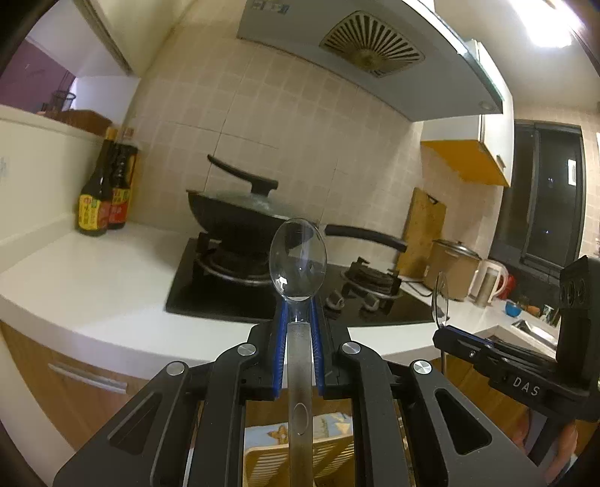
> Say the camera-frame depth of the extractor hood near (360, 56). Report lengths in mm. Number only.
555
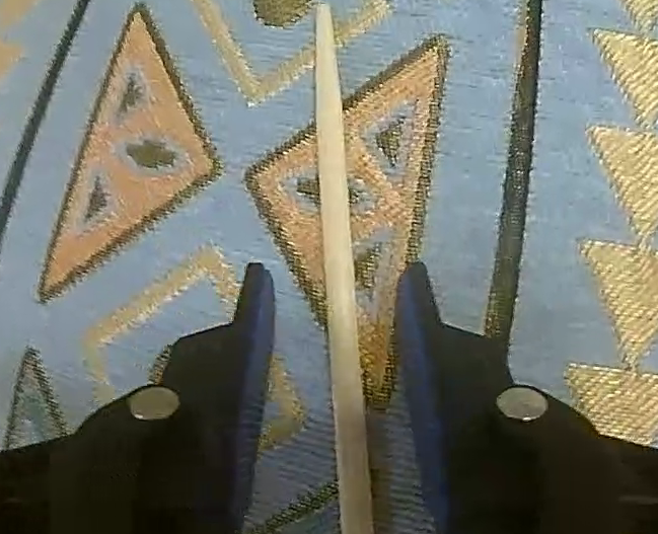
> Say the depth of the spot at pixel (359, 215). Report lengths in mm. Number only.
139
